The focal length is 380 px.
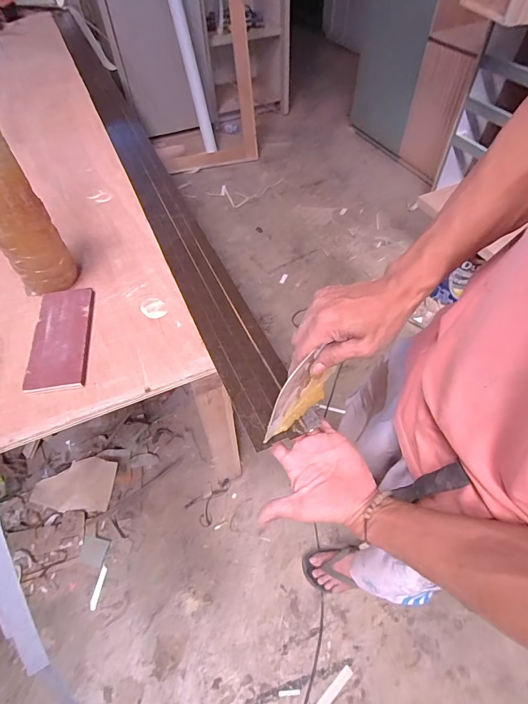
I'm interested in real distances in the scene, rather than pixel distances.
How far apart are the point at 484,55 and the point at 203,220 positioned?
150.9cm

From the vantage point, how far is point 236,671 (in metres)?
0.994

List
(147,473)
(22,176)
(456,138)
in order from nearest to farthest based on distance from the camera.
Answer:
(22,176), (147,473), (456,138)

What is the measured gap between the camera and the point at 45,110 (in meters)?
1.072

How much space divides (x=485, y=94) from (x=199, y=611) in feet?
7.611

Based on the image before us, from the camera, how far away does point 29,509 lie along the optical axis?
1216mm

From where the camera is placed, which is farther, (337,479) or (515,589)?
(337,479)

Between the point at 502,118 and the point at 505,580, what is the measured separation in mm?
2131

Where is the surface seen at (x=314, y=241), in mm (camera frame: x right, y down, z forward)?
(279, -603, 2079)

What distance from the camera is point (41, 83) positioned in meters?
1.217

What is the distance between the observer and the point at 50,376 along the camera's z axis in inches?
20.50

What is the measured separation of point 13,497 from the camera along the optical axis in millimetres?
1236

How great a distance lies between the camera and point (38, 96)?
1.144 m

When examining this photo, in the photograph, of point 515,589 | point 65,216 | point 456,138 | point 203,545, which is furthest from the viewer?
point 456,138

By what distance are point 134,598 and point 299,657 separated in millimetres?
486

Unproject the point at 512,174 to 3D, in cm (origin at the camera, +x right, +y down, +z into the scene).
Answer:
(22.7, -16.2, 34.6)

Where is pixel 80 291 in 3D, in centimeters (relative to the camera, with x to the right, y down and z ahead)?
(-29.6, -9.7, 61.0)

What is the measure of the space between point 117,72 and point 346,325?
249.2 cm

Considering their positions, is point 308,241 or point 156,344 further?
point 308,241

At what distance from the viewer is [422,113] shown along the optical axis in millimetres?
2053

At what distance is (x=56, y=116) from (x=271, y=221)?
131.3 centimetres

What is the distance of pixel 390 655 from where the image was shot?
0.997 meters

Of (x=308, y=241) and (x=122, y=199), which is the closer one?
(x=122, y=199)
